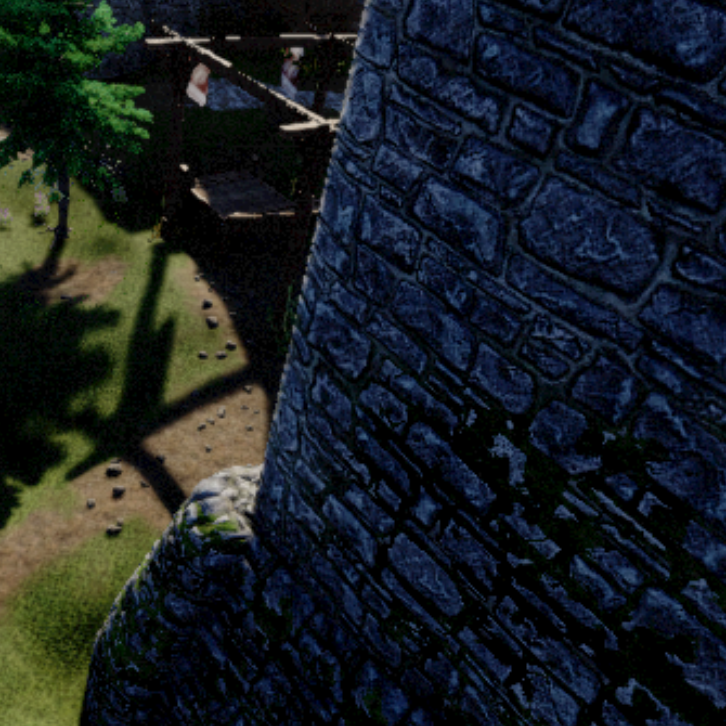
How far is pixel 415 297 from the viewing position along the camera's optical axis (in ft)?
18.5

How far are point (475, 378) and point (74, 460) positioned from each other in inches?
508

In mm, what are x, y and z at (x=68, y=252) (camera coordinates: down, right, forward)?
(-3614, -9585, 21397)

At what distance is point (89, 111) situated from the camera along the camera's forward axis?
17.3m

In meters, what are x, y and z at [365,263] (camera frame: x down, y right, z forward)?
(-0.88, 0.00, 5.94)

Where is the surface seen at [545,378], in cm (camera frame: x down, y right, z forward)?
(8, 125, 503)

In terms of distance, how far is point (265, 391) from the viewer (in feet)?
60.4

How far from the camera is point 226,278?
2223 cm

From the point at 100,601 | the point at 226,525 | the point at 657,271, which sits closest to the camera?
the point at 657,271

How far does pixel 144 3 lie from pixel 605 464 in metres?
33.4

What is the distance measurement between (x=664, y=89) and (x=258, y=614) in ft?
23.3

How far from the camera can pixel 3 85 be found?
16536 millimetres

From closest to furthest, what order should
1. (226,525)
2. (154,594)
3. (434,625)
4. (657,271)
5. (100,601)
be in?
(657,271)
(434,625)
(226,525)
(154,594)
(100,601)

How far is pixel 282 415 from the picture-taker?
25.4 feet

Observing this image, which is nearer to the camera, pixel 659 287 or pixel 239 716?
pixel 659 287

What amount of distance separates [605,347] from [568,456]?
89 cm

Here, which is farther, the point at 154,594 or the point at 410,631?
the point at 154,594

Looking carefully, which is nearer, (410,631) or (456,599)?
(456,599)

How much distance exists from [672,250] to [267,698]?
23.7ft

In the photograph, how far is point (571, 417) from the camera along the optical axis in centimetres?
498

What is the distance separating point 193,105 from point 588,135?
2776cm

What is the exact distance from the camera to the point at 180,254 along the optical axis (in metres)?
22.1

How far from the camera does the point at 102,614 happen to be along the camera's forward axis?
42.9ft
